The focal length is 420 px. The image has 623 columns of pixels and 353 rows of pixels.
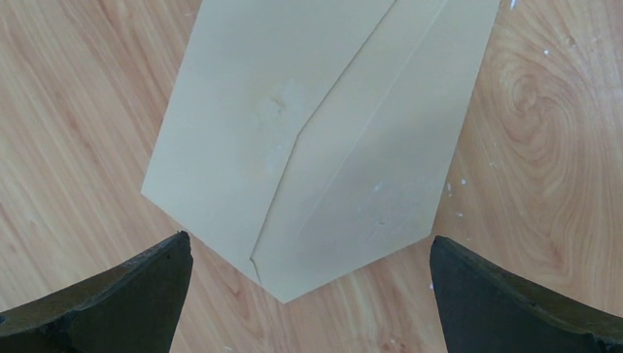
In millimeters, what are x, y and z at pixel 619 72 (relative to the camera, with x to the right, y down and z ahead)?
(125, -42, 169)

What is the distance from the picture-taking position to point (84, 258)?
353 mm

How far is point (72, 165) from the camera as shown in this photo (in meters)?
0.316

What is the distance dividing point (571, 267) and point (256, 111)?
0.598ft

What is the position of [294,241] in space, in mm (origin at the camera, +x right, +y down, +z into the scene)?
(-10, 40, 259)

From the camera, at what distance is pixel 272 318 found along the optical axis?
292 millimetres

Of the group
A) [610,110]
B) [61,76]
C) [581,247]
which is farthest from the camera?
[61,76]

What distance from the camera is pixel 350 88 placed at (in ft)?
0.699

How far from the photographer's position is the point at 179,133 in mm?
265

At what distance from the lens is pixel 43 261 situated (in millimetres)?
378

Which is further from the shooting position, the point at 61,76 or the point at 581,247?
the point at 61,76

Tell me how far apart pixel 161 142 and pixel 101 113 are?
0.167 feet

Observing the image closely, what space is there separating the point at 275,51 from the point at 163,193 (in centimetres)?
13.1

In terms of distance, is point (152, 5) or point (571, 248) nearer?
point (571, 248)

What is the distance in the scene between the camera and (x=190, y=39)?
0.239 m

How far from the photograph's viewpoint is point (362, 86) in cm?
21.0

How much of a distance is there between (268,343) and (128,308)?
22.7cm

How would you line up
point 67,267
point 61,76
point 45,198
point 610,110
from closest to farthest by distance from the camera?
1. point 610,110
2. point 61,76
3. point 45,198
4. point 67,267

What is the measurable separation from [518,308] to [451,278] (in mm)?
40

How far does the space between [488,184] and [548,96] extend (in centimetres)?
4.7

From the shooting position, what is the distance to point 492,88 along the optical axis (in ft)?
0.620

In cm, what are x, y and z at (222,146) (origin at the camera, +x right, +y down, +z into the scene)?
(-5.4, -1.8, 25.6)

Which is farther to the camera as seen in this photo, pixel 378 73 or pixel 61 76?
pixel 61 76
